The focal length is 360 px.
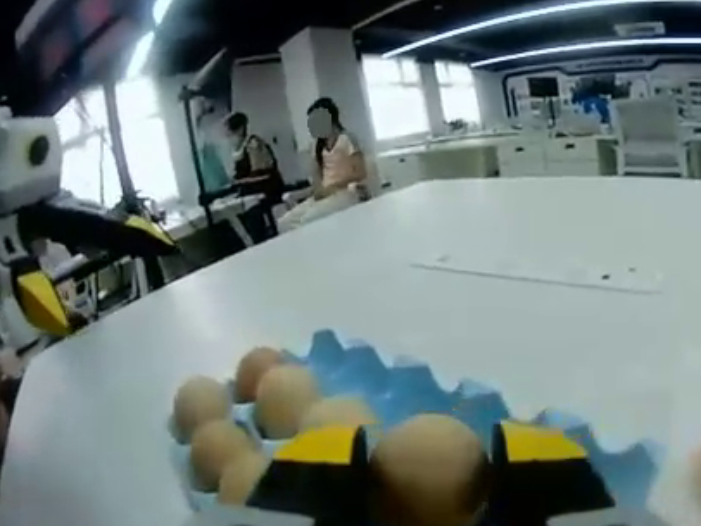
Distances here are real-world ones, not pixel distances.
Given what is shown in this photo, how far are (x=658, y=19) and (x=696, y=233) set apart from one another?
614.1 cm

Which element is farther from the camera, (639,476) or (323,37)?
(323,37)

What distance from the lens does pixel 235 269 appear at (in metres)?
0.623

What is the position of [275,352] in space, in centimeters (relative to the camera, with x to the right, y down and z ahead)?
(-4.9, 5.6, 22.2)

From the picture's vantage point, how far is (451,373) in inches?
8.91

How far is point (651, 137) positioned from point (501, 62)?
15.836 ft

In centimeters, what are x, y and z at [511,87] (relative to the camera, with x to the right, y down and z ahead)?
(265.7, -309.1, 527.9)

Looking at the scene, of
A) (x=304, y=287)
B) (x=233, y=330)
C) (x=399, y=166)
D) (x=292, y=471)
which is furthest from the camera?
(x=399, y=166)

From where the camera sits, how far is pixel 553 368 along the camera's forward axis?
0.196 m

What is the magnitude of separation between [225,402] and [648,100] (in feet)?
7.820

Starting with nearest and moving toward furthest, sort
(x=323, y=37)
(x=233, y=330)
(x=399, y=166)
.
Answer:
1. (x=233, y=330)
2. (x=399, y=166)
3. (x=323, y=37)

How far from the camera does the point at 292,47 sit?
3.947 metres

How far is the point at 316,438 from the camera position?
9.4 centimetres

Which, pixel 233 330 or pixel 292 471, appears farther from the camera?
pixel 233 330

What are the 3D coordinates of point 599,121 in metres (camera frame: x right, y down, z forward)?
(1.674, -1.005, 1.928)

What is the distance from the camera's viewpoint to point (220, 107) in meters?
1.612

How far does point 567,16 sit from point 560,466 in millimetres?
6067

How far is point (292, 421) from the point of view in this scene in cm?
16.2

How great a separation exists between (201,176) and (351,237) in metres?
1.423

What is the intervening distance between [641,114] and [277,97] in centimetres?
445.9

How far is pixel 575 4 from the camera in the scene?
2898 millimetres

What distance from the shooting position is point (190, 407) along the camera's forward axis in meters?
0.183
